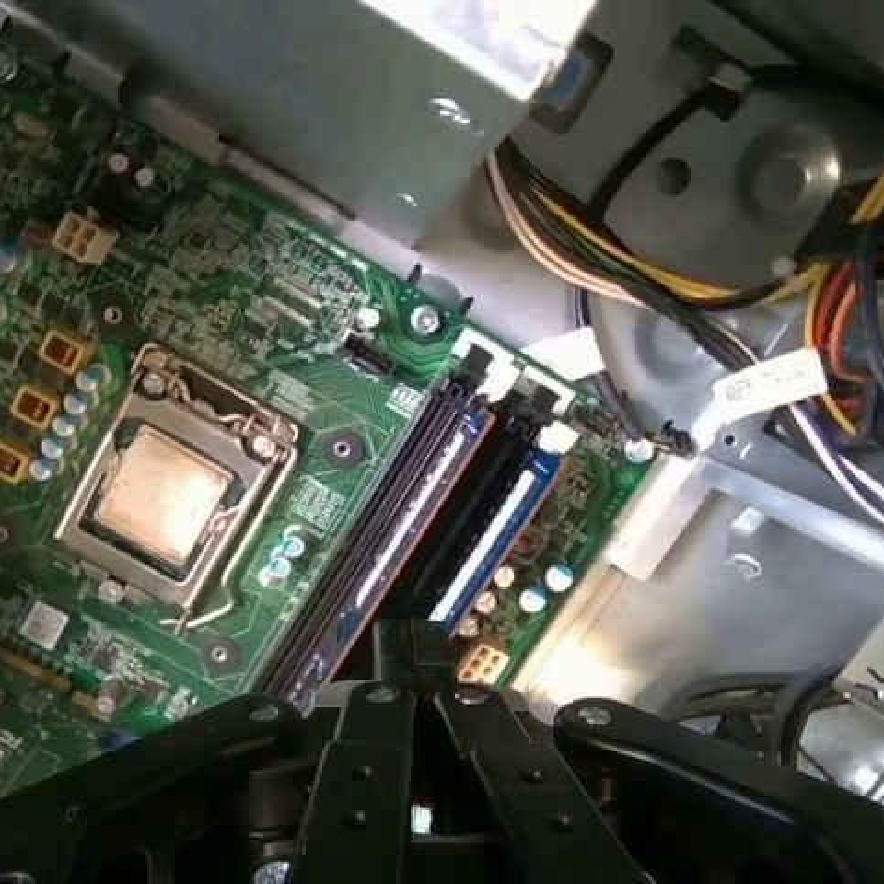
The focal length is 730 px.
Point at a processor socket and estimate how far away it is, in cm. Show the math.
Pixel: (166, 498)
Opposite edges: (133, 589), (229, 384)
Apparent size = √((229 - 133)² + (589 - 384)²) = 226 px
Actual size ≈ 6.8 cm
Depth = focal length × actual size / apparent size = 730 × 6.8 / 226 = 22.0 cm
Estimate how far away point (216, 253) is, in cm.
20.1
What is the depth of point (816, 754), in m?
0.245
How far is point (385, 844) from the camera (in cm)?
7.9
